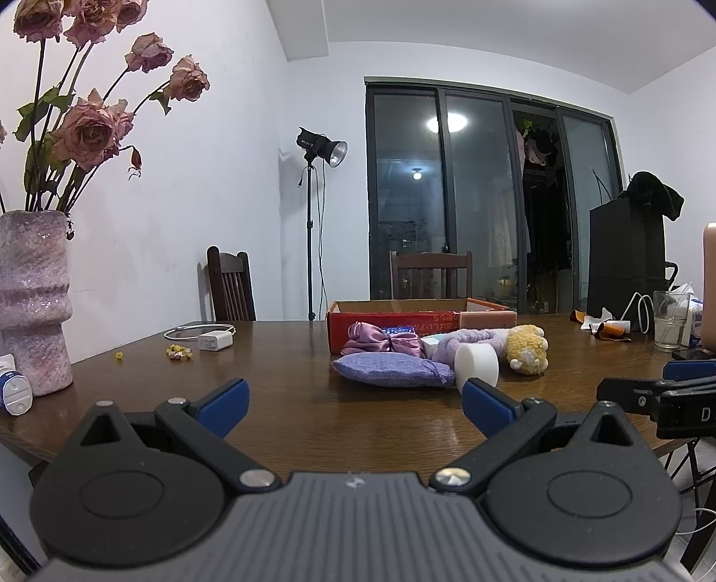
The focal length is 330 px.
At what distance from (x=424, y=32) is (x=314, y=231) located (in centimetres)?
182.2

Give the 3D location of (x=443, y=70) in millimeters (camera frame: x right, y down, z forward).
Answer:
(685, -1796, 2115)

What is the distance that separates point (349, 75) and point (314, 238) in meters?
1.312

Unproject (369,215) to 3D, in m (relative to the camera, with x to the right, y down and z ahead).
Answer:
(0.092, -0.574, 2.259)

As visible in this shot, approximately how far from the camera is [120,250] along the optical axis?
60.5 centimetres

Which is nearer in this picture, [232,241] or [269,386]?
[269,386]

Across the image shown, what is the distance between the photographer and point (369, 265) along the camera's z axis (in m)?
2.266

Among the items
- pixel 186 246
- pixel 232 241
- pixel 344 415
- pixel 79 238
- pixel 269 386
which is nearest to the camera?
pixel 344 415

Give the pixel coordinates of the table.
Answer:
[287,403]

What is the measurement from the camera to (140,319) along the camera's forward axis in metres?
0.692

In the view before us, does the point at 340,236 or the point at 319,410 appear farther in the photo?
the point at 340,236

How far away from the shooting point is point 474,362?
335 mm

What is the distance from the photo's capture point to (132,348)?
1.934 feet

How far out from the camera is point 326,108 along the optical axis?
7.071 ft

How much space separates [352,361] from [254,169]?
1527 mm

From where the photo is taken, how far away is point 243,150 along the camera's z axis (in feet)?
4.622

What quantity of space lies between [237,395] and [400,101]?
267.9 cm

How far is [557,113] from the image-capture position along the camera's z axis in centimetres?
217.7
